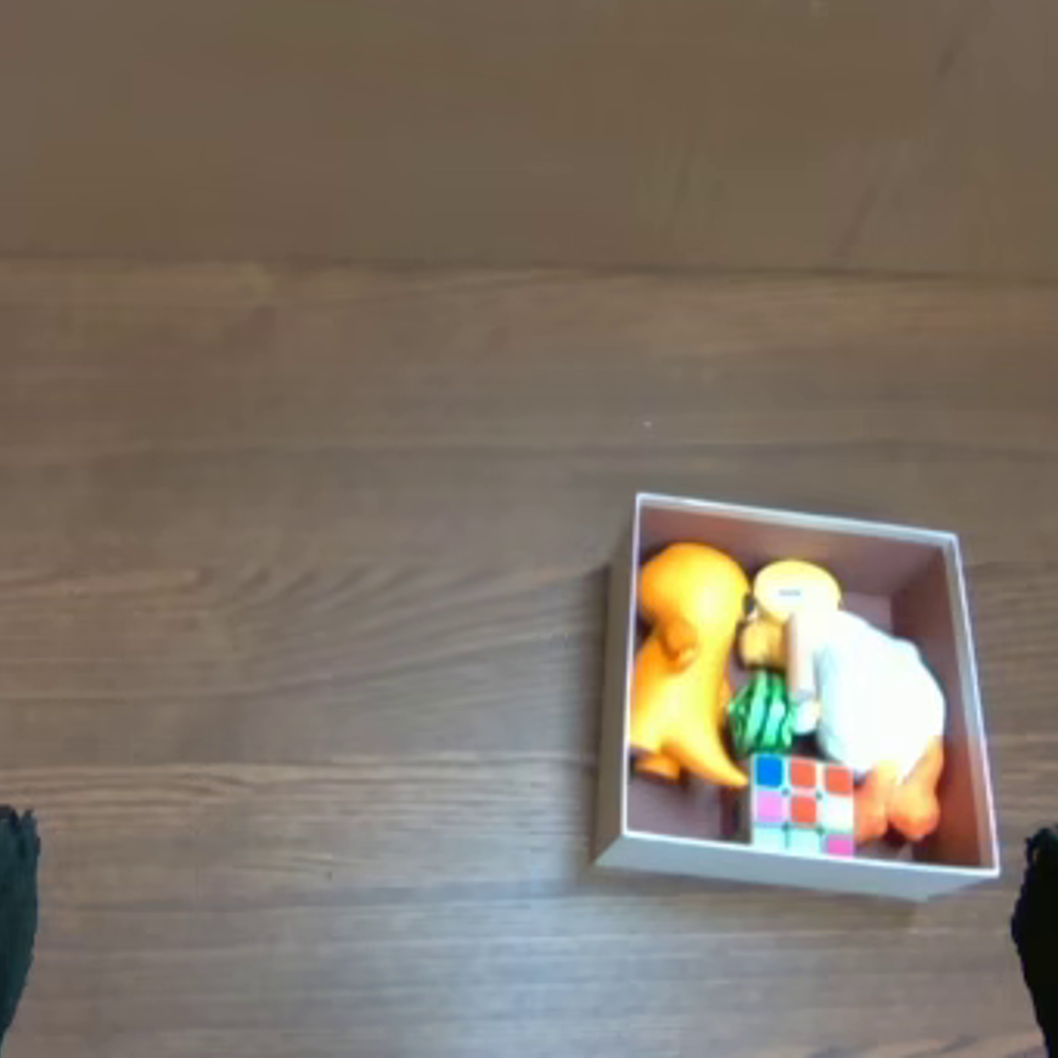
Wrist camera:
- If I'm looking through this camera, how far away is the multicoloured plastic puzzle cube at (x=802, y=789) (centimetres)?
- 53.8 centimetres.
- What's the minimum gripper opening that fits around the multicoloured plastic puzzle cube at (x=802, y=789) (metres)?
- 0.056 metres.
